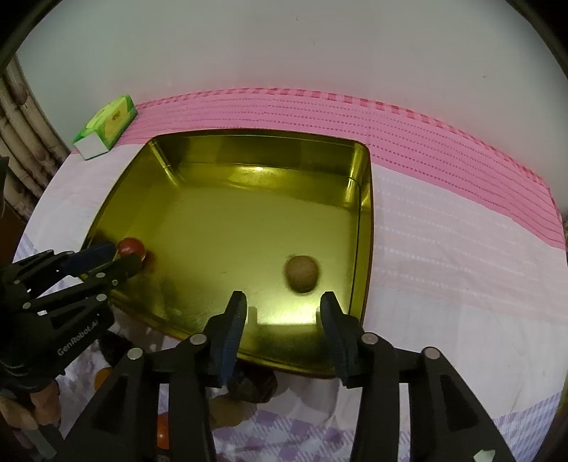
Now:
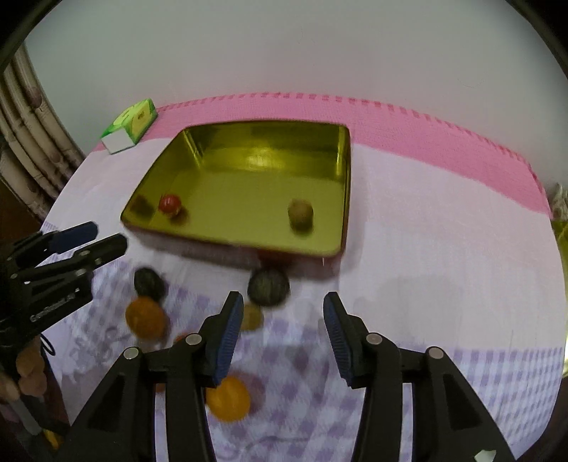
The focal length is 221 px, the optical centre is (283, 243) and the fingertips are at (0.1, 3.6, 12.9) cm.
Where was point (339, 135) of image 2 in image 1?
[354, 156]
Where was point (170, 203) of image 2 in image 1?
[129, 251]
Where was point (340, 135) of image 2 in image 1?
[356, 156]
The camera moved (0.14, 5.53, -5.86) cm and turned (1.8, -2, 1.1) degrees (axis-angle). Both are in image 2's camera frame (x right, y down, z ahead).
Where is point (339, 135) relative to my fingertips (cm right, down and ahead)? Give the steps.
In image 1: (354, 156)
Lens distortion: too large to triangulate
Depth: about 23.3 cm
Right of the camera: about 6.6 cm
Down from the camera: about -12.7 cm
Offset = (right, down, depth) - fingertips = (6.6, -12.7, 23.3) - (0.1, 3.6, 12.9) = (6.5, -16.3, 10.4) cm
Would closing now pinch that exact spot? no
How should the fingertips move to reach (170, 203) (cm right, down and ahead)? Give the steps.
In image 1: (129, 251)
Lens distortion: too large to triangulate
Depth: about 23.0 cm
Right of the camera: about -13.2 cm
Down from the camera: about -4.6 cm
Offset = (right, down, depth) - fingertips = (-13.2, -4.6, 23.0) - (0.1, 3.6, 12.9) = (-13.3, -8.2, 10.1) cm
Would closing now pinch that exact spot? no
